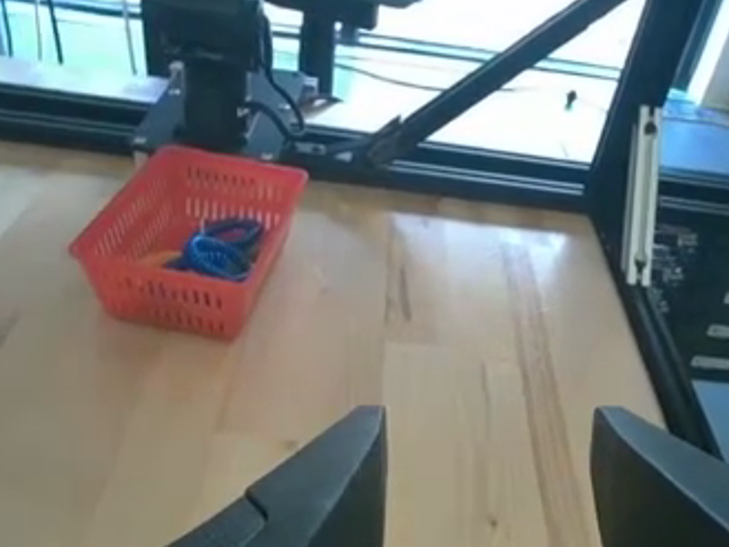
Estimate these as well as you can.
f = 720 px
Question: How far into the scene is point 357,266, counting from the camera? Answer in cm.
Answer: 57.1 cm

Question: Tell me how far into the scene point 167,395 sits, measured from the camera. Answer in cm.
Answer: 44.0 cm

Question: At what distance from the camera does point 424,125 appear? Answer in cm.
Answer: 65.2 cm

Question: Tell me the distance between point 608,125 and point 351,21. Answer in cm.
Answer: 46.0 cm

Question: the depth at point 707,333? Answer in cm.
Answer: 73.3 cm

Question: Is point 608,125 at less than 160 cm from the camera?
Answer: Yes

